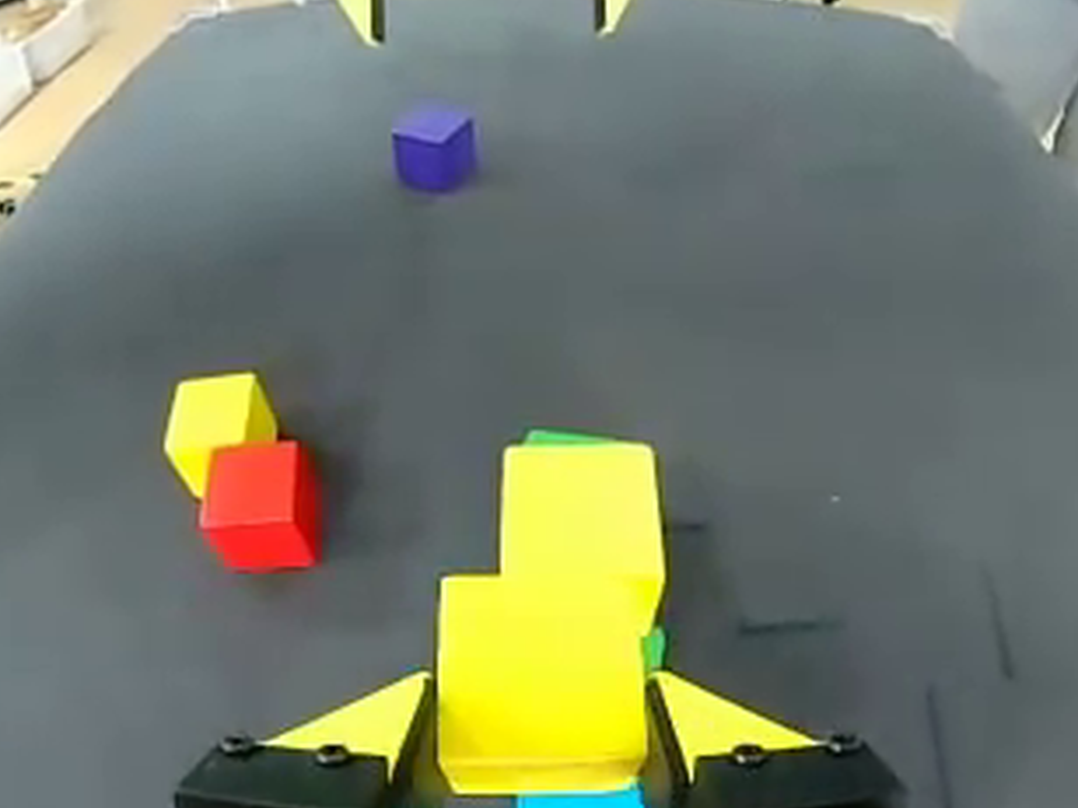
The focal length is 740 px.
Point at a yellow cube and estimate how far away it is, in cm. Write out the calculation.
Location: (540, 683)
Endpoints: (439, 683), (642, 683)
Apparent span = 642 - 439 = 203 px
Real span: about 2.9 cm
Distance from the camera = focal length * real span / apparent span = 740 * 2.9 / 203 = 10.6 cm
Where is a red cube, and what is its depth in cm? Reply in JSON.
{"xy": [260, 494], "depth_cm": 20.8}
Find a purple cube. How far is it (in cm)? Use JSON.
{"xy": [432, 134], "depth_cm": 33.3}
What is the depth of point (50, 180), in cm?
37.9
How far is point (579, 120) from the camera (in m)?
0.394
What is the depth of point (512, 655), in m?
0.104
